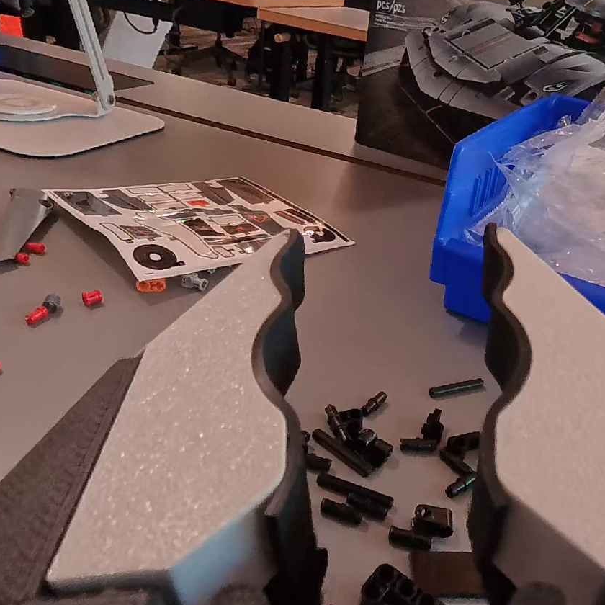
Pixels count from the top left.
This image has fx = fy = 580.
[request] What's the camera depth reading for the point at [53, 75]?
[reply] About 30 inches.
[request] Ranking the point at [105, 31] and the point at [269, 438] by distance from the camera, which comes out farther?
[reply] The point at [105, 31].
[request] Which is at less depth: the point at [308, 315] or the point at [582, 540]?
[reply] The point at [582, 540].
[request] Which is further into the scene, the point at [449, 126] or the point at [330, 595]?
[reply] The point at [449, 126].
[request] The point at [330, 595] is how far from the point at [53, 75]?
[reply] About 29 inches.
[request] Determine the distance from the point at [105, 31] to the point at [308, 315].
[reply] About 123 inches.
